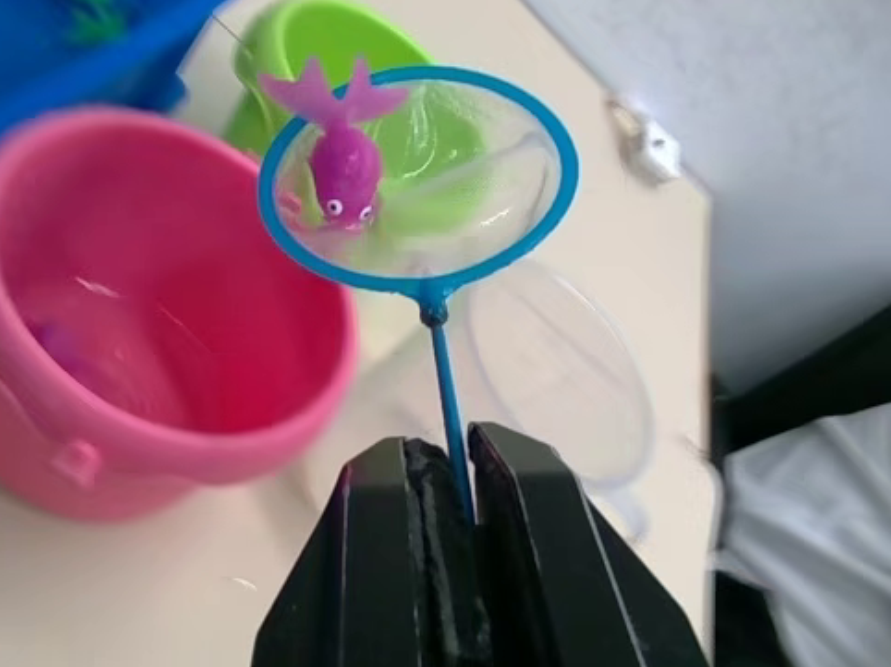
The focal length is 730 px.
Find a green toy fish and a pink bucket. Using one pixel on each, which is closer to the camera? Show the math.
Green toy fish: at (100, 23), depth ≈ 31.4 cm
Pink bucket: at (154, 355), depth ≈ 26.0 cm
Comparison: 26.0 < 31.4
Closer to the camera: pink bucket
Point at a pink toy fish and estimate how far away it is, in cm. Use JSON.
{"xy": [346, 157], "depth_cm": 17.1}
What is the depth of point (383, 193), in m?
0.172
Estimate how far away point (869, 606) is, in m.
0.808
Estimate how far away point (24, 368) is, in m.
0.162
